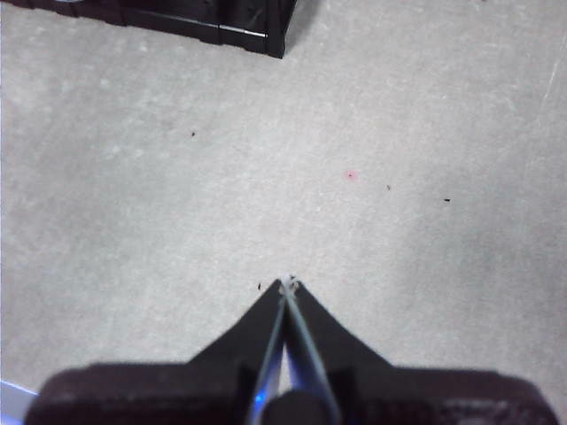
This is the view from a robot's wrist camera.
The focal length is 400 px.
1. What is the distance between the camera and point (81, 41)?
0.434 m.
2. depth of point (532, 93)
0.396 m.
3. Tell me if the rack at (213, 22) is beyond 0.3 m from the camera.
Yes.
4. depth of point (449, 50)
0.416 m.
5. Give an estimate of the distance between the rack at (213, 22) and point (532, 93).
0.328 m.
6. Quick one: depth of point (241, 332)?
0.092 m.
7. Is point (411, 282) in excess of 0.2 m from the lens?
Yes.
